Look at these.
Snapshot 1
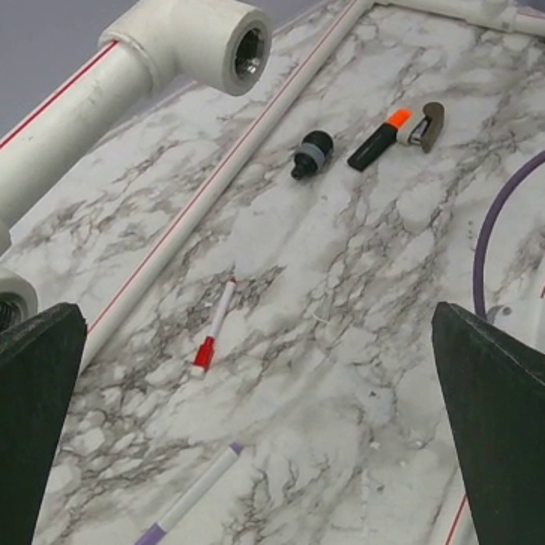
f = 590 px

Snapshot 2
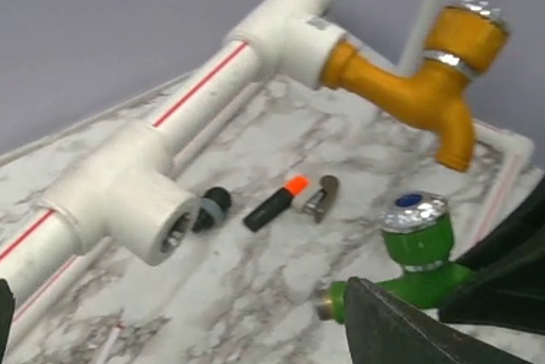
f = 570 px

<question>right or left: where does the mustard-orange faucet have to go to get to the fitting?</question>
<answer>left</answer>
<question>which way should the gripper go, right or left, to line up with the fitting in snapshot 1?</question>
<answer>left</answer>
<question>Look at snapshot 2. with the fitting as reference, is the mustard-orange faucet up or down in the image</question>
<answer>up</answer>
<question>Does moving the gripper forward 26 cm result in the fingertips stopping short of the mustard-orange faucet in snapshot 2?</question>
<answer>nope</answer>
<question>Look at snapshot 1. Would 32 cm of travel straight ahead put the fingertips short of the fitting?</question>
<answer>nope</answer>
